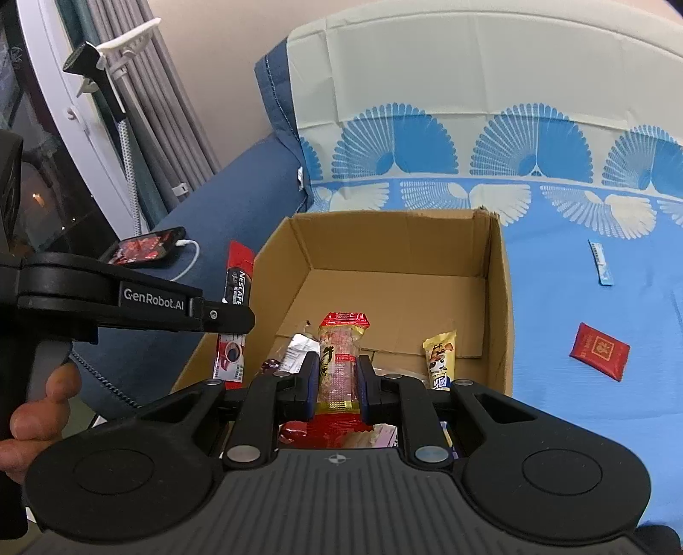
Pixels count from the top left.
Operator: Find which of point (238, 260) and point (86, 297) lies farther from the camera.
Robot: point (238, 260)
Operator: Find which of point (71, 246) and point (549, 489) lies farther from the camera.
Robot: point (71, 246)
Operator: Find which of point (275, 51) and point (255, 361) lies farther from the camera.
Robot: point (275, 51)
Operator: dist point (564, 298) to point (255, 361), in centimetres?
Robot: 41.5
Operator: How much is the distance from point (238, 260) to point (71, 246), in centimetres?
Robot: 127.7
Operator: Estimate how far from the lens point (564, 298) is. Measure in centimetres.
Robot: 35.5
